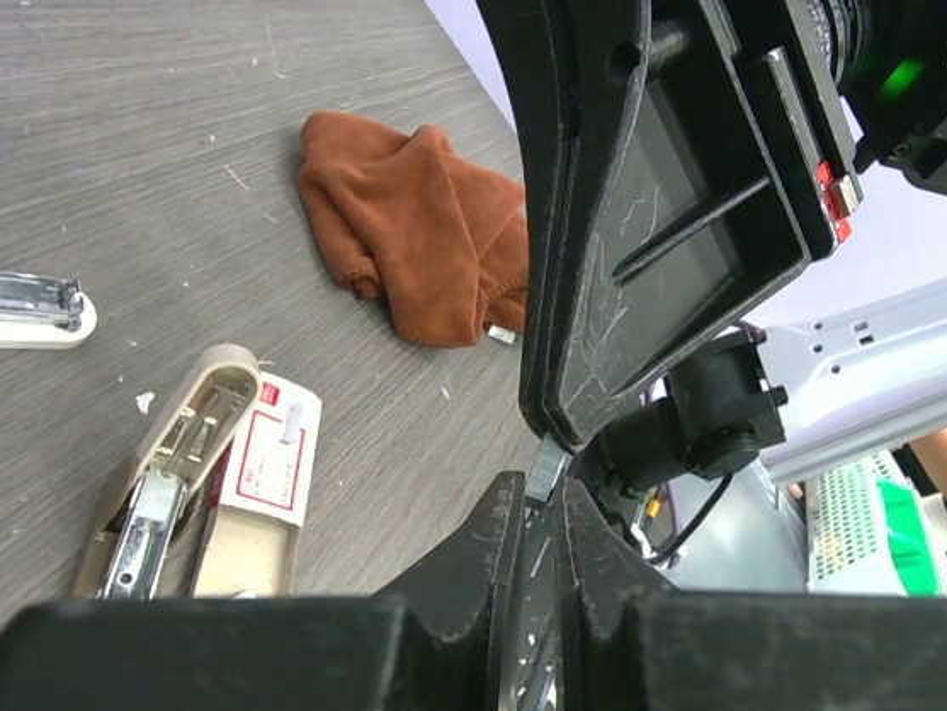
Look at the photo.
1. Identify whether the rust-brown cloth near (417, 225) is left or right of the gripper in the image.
Left, no doubt.
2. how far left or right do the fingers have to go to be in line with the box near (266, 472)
12.0cm left.
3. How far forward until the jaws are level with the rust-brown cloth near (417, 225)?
Roughly 26.5cm.
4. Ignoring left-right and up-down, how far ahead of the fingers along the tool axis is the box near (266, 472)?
Approximately 8.3cm.
